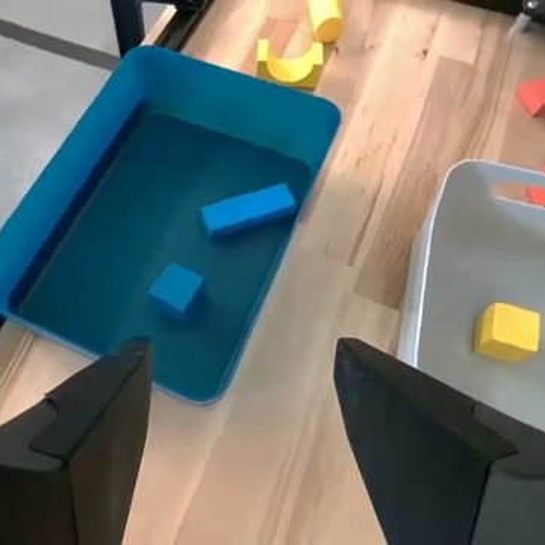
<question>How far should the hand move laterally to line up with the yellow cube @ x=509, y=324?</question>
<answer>right: 0.197 meters</answer>
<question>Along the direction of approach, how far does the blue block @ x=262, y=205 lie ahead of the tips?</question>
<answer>0.297 meters</answer>
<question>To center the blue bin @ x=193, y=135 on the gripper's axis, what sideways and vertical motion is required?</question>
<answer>left: 0.025 meters / up: 0.024 meters</answer>
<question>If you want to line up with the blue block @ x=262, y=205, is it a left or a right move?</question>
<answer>right</answer>
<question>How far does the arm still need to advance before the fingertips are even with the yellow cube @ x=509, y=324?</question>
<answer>0.208 meters</answer>
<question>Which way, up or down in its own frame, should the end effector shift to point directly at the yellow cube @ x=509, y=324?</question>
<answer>down</answer>
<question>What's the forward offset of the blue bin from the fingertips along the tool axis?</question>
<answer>0.369 meters</answer>
